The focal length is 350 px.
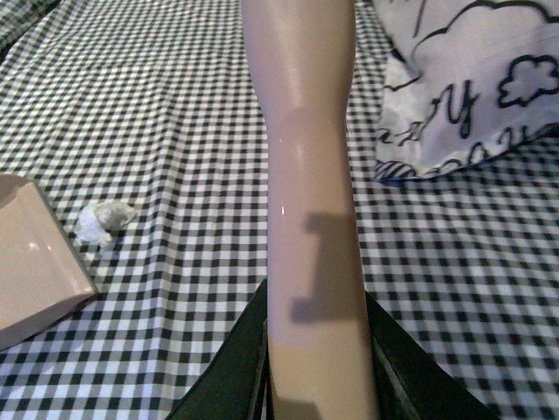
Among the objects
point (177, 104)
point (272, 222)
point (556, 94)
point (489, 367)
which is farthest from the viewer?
point (177, 104)

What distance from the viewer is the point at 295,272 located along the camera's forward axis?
0.080m

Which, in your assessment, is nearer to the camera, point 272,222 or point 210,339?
point 272,222

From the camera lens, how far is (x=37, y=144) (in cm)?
52.7

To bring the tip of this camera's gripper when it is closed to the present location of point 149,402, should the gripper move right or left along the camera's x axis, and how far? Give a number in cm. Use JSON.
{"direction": "left", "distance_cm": 12.0}

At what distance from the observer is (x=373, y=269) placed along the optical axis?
14.67 inches

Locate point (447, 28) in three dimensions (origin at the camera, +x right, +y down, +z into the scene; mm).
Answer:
(222, -244, 454)

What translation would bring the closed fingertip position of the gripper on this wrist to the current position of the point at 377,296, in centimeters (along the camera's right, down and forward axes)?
(9.3, 6.1, 25.3)

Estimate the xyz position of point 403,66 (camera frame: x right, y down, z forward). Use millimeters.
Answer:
(210, -249, 587)

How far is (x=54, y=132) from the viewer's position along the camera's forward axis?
543 millimetres

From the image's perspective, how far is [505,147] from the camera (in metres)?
0.416

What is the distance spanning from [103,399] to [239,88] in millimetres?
484

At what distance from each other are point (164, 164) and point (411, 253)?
33.4 centimetres

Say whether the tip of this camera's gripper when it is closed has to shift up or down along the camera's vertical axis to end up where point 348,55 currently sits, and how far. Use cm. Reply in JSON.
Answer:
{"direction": "up", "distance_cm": 7.1}

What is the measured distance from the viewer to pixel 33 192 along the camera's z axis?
0.455 m

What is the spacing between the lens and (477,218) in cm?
40.7

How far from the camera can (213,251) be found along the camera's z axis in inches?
15.55

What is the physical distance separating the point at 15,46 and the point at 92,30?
0.156 metres

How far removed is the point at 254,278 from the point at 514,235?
29.7cm

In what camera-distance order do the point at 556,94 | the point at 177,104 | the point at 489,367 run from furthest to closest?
the point at 177,104
the point at 556,94
the point at 489,367

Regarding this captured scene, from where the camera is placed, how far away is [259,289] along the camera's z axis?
94 millimetres

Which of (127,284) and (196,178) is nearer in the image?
(127,284)

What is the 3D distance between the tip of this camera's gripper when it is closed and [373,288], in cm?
27.9

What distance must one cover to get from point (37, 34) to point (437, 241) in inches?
35.70

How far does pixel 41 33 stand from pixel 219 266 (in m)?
0.749

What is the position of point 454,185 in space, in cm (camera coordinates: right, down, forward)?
(22.2, -3.6, 43.7)
